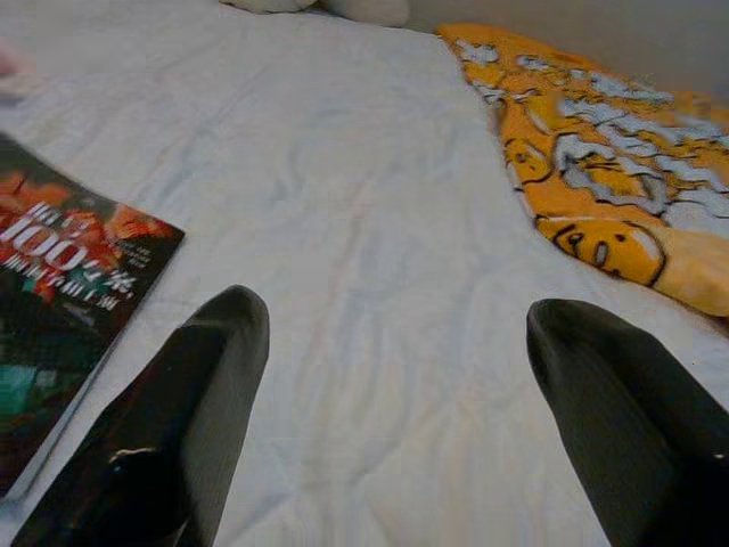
Input: I'm wondering how far the spot at pixel 306,397 is from the spot at pixel 550,80. In meters, please. Round it. Answer in a sentence.
Output: A straight line from the spot at pixel 550,80 to the spot at pixel 306,397 would be 0.93 m long.
Input: I'm wondering how far the spot at pixel 83,79 is from the spot at pixel 375,368. In meters, please. Round it. Answer in a sentence.
Output: A straight line from the spot at pixel 375,368 to the spot at pixel 83,79 would be 0.49 m long.
Input: I'm wondering how far the spot at pixel 248,235 is from the spot at pixel 575,278. In meters, please. Round it. Answer in a sentence.
Output: A straight line from the spot at pixel 575,278 to the spot at pixel 248,235 would be 0.29 m long.
Input: What's the distance from my viewpoint to the spot at pixel 248,235 (meters)? Round it. Answer in a sentence.
Output: The spot at pixel 248,235 has a depth from the camera of 0.37 m.
Input: How far away from the viewer does the spot at pixel 375,368 sit (meters)? Round it. Answer in a sentence.
Output: The spot at pixel 375,368 lies at roughly 0.30 m from the camera.
Input: Does the camera see the spot at pixel 306,397 from a shorter distance than the spot at pixel 588,190?
Output: Yes
